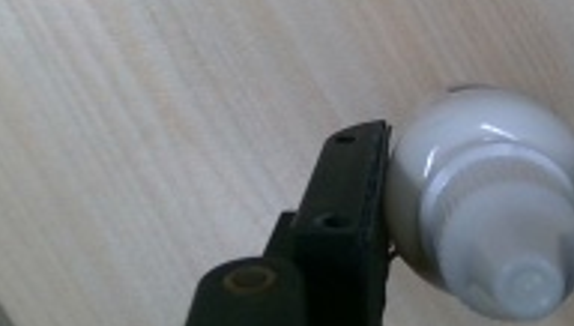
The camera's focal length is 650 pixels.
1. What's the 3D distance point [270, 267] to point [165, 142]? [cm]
Around 10.9 centimeters
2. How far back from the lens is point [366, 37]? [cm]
Around 16.5 centimeters
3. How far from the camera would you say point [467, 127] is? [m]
Around 0.091 meters
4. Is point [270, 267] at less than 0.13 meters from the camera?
Yep
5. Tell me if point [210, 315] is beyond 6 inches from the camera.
Nope
